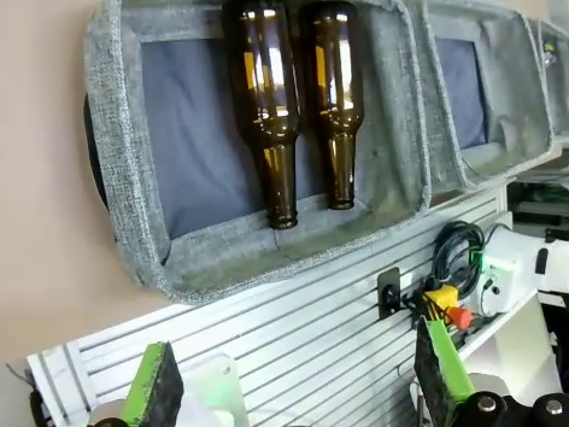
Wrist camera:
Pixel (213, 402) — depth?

0.527 m

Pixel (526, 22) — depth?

0.541 m

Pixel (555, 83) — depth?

0.807 m

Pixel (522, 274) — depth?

0.853 m

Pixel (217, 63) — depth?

0.347 m

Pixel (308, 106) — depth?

0.399 m

